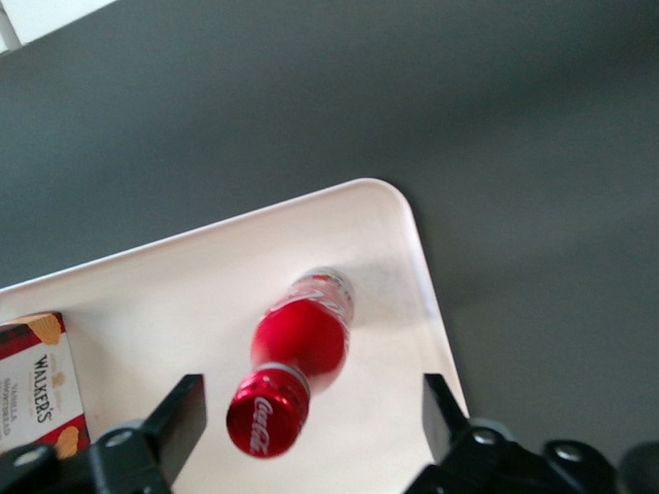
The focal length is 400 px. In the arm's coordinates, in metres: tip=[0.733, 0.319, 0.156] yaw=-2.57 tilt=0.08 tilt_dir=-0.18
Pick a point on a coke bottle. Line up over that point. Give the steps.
Coke bottle: at (295, 359)
Going straight down, the gripper lands at: (309, 383)
Offset right in the image ~ -0.008 m
Offset up in the image ~ 0.005 m
Image right, in the arm's axes = (cos(yaw), sin(yaw)) = (cos(-2.57), sin(-2.57)) = (-0.841, -0.541)
Image up, in the arm's axes = (-sin(yaw), cos(yaw)) = (0.541, -0.841)
Move = offset right * image right + offset up * image up = -0.008 * (-0.841, -0.541) + 0.005 * (0.541, -0.841) = (0.009, 0.000) m
Goal = tip + move = (0.733, 0.319) + (0.009, 0.000) = (0.742, 0.319) m
Distance to move = sqrt(0.009**2 + 0.000**2) = 0.009 m
Lined up before the move (within 0.02 m)? 0.009 < 0.02, so yes
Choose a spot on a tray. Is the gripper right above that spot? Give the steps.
Tray: at (185, 298)
Going straight down, the gripper lands at: (309, 383)
Offset right in the image ~ -0.122 m
Offset up in the image ~ 0.001 m
Image right, in the arm's axes = (cos(yaw), sin(yaw)) = (cos(-2.57), sin(-2.57)) = (-0.841, -0.541)
Image up, in the arm's axes = (-sin(yaw), cos(yaw)) = (0.541, -0.841)
Move = offset right * image right + offset up * image up = -0.122 * (-0.841, -0.541) + 0.001 * (0.541, -0.841) = (0.103, 0.065) m
Goal = tip + move = (0.733, 0.319) + (0.103, 0.065) = (0.836, 0.384) m
Distance to move = sqrt(0.103**2 + 0.065**2) = 0.122 m
Lined up (within 0.02 m)? 0.122 >= 0.02, so no
